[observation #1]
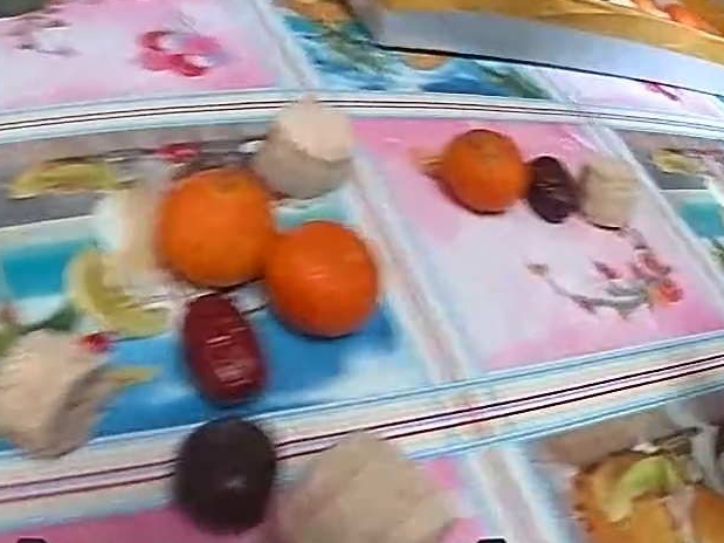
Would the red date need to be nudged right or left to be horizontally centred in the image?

right

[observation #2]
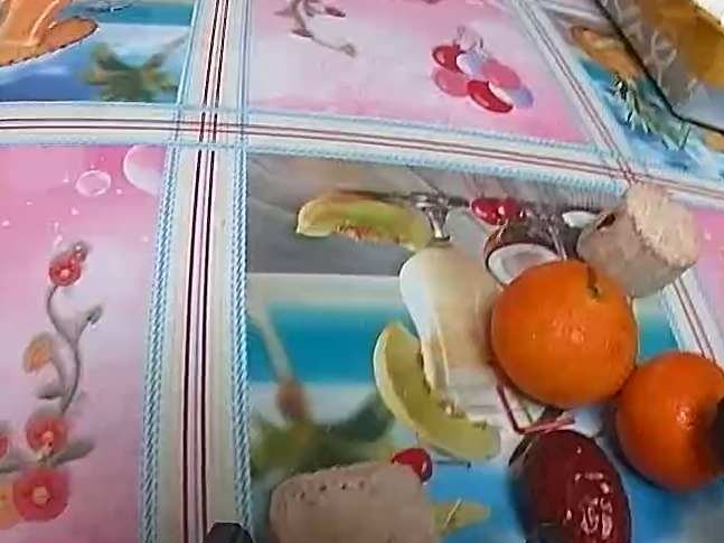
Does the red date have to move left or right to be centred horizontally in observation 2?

left

